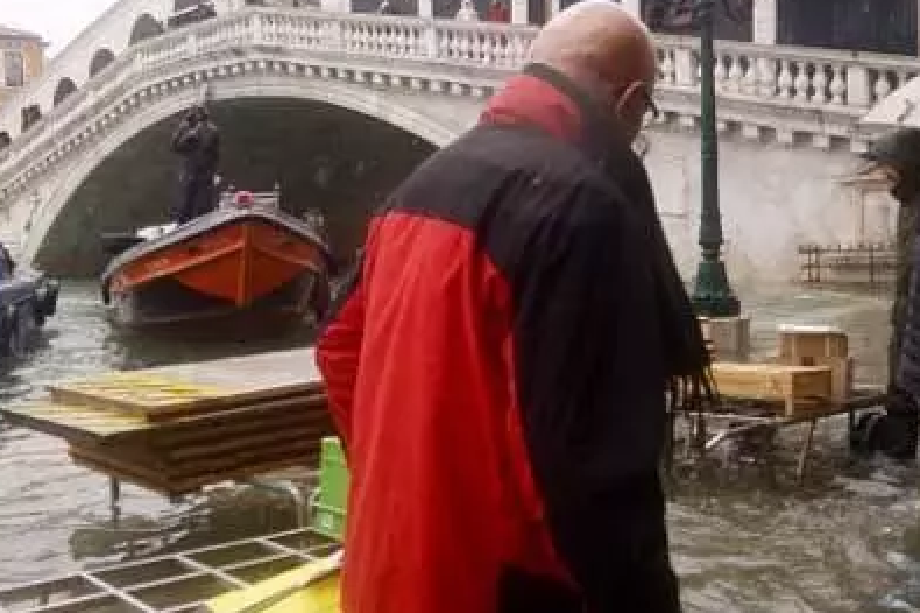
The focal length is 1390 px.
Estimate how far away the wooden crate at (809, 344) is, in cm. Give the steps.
Edge pixels: (777, 343), (849, 345)
Physical size ≈ 38.2 cm
Size in the image = √((849 - 777)² + (345 - 343)²) = 72 px
Distance = focal length × physical size / size in the image = 1390 × 38.2 / 72 = 737.5 cm
